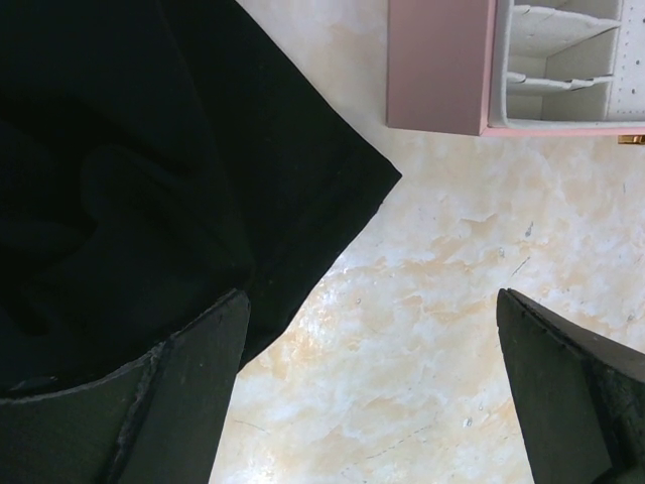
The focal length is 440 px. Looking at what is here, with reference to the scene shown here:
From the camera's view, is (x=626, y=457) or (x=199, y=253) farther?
(x=199, y=253)

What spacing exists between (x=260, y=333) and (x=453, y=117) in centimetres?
13.4

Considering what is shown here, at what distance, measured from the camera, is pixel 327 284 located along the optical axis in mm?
239

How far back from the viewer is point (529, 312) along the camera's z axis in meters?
0.113

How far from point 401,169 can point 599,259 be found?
7.39 inches

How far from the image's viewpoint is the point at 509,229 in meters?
0.270

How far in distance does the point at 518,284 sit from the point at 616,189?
4.08 inches

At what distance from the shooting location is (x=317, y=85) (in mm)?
208

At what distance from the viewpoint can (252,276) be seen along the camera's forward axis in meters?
0.197

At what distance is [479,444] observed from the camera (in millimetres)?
317

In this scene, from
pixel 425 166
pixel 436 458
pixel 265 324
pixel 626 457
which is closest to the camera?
pixel 626 457

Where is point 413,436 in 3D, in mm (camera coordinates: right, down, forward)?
(63, 133, 291)

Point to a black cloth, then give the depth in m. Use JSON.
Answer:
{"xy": [118, 171], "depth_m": 0.155}

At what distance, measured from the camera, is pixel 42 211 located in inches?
5.55

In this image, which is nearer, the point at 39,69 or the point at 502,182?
the point at 39,69

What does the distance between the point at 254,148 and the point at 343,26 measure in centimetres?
7.2

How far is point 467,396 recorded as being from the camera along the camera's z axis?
0.299 metres

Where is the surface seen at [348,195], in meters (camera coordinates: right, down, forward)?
(0.013, -0.023, 0.219)
